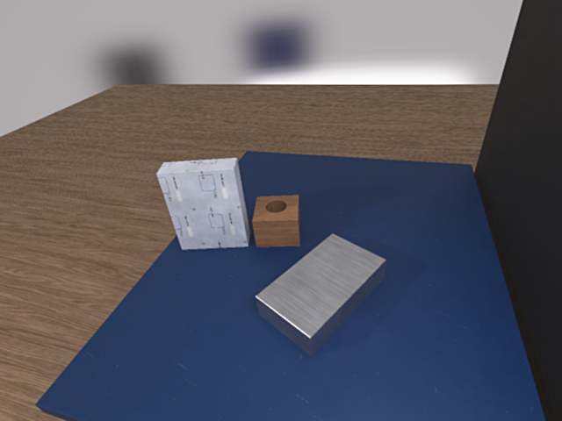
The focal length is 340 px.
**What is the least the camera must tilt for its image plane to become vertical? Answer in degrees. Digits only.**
35

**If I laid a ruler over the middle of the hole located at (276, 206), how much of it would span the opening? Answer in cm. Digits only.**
5.2

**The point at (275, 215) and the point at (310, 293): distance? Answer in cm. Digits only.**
22.9

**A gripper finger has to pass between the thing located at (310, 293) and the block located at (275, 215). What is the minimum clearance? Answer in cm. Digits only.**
7.2

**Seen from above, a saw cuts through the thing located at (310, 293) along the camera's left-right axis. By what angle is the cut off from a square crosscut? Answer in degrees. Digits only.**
48

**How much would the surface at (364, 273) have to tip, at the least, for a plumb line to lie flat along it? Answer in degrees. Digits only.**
89

